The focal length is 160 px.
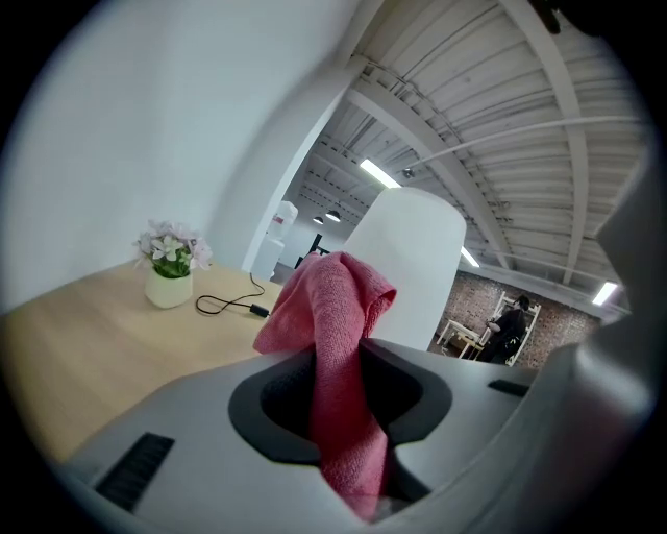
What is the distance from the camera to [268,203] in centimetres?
100.9

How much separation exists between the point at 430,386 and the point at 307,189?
528.4 cm

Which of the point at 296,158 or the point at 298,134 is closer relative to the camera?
the point at 298,134

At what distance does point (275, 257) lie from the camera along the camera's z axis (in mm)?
1792

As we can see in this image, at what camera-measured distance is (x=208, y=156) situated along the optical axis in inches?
19.25

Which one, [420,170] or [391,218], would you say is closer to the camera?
[391,218]

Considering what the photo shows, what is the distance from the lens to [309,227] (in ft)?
16.299

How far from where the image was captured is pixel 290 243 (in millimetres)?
4930

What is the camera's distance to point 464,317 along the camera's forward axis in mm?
3772

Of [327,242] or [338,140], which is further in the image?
[327,242]

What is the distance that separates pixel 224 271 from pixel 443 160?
2613mm

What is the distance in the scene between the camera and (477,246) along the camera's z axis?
136.07 inches

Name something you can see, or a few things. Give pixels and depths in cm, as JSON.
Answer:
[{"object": "fuzzy pink cloth", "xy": [334, 314], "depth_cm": 10.2}]

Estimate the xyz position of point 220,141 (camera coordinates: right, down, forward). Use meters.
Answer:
(-0.517, -0.538, 0.498)

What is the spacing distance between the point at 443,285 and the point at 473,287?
5577mm

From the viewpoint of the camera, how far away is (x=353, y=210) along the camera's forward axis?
489.7 cm

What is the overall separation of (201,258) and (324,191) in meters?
5.037

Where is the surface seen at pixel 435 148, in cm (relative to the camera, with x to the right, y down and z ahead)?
(127.3, -145.6, 155.4)
